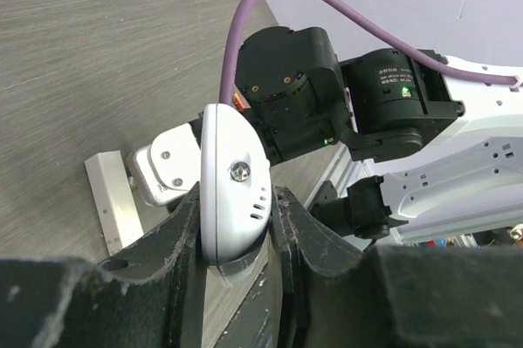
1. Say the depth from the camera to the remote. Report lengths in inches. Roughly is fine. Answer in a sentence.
It's about 4 inches away.
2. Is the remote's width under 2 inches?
Yes
